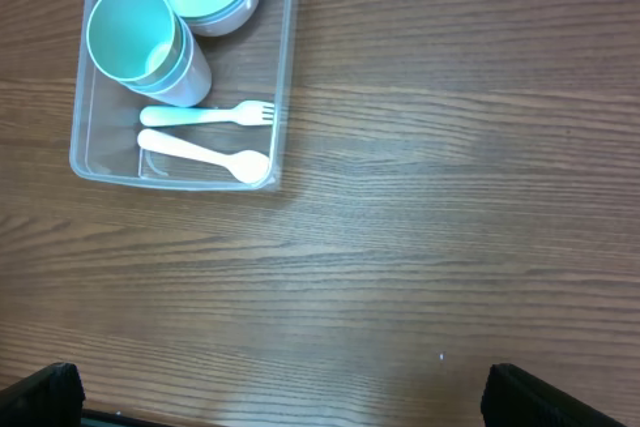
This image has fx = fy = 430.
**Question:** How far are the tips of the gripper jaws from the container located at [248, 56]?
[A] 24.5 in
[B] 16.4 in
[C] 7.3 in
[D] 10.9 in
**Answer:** [B]

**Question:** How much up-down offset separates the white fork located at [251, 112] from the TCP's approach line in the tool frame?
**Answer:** up 0.2 in

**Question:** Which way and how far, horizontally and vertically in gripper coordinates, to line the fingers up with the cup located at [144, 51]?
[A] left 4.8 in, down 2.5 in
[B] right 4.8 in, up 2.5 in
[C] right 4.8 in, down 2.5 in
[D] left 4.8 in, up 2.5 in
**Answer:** [D]

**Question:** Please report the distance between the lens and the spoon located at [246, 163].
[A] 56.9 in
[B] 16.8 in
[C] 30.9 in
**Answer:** [B]

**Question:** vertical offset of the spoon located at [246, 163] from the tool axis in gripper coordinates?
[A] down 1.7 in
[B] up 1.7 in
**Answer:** [A]

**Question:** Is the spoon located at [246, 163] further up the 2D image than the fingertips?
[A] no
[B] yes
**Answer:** [B]

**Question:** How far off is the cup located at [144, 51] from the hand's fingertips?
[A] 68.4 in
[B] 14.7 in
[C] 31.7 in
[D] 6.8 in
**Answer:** [B]

